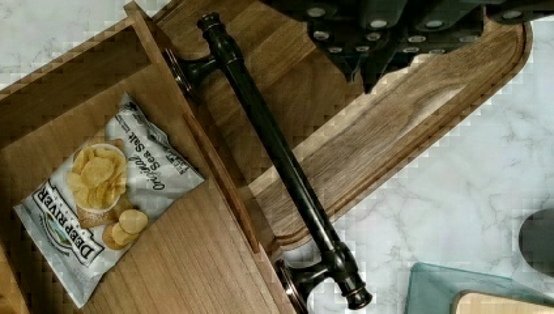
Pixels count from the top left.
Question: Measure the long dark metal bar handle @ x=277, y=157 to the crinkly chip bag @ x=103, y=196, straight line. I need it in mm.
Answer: 175 mm

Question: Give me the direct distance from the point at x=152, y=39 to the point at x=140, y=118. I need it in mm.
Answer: 91 mm

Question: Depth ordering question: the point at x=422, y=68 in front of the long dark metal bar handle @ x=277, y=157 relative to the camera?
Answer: no

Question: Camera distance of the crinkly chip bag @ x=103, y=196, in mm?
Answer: 395 mm

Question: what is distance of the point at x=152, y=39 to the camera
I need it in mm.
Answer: 356 mm

